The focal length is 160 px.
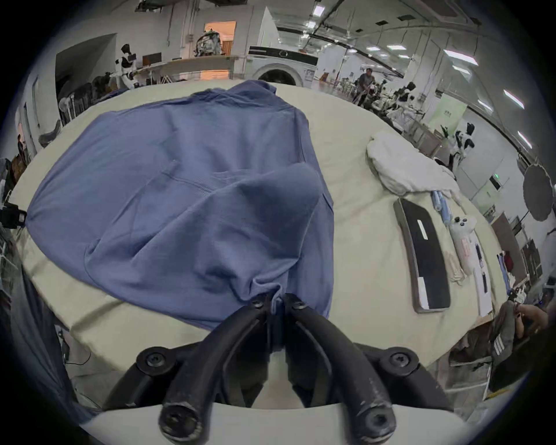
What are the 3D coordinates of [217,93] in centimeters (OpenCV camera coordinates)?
(-14.6, -31.1, 29.8)

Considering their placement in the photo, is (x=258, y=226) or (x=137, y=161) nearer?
(x=258, y=226)

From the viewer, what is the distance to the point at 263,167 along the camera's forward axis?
0.19 m

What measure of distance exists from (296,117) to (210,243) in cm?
29.3

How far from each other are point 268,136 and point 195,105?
0.817ft

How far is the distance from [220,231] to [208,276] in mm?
33

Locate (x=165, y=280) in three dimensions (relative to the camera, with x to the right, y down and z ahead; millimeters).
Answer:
(-82, 42, 97)

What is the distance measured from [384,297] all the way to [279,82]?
1.61 meters

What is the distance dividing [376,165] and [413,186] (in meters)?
0.07

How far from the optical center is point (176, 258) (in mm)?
104

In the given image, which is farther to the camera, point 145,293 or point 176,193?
point 176,193

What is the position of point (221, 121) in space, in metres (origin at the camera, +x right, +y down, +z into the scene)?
(-0.105, -0.187, 0.256)

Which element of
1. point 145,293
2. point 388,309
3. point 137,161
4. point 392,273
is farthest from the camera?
point 137,161

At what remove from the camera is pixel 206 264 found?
0.11 metres

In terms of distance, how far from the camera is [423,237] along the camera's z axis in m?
0.17

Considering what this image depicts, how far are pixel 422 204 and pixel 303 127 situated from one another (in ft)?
0.83

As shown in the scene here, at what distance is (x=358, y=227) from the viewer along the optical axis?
0.16 m

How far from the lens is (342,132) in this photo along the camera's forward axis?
32.0 cm

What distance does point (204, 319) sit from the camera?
0.300 feet

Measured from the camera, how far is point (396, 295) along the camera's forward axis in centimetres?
12.2

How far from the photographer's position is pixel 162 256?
3.95 inches

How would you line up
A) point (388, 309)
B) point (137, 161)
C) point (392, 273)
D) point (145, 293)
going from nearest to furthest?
point (145, 293), point (388, 309), point (392, 273), point (137, 161)

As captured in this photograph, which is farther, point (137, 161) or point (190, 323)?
point (137, 161)
